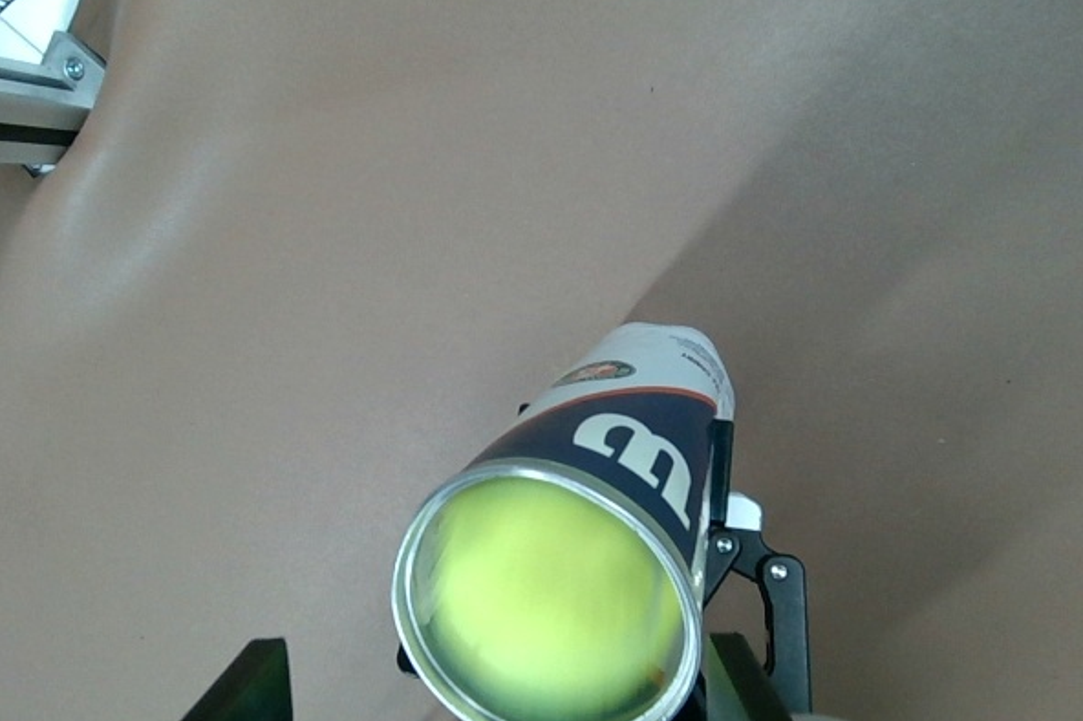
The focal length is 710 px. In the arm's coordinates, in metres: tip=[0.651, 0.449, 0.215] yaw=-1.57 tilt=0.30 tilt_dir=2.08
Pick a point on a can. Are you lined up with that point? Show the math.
Can: at (547, 591)
Going straight down, the gripper lands at: (499, 646)
Error right in the picture ≈ 0.014 m
Error up in the picture ≈ 0.021 m
Picture right, in the arm's axes = (cos(yaw), sin(yaw)) = (cos(-1.57), sin(-1.57)) = (0.001, -1.000)
Picture up, in the arm's axes = (-sin(yaw), cos(yaw)) = (1.000, 0.001)
Move = error right * picture right + error up * picture up = 0.014 * (0.001, -1.000) + 0.021 * (1.000, 0.001) = (0.021, -0.014) m
New position = tip + move = (0.651, 0.449) + (0.021, -0.014) = (0.672, 0.435) m
Distance to move = sqrt(0.021^2 + (-0.014)^2) = 0.025 m
Lined up (within 0.02 m)? 0.025 >= 0.02, so no
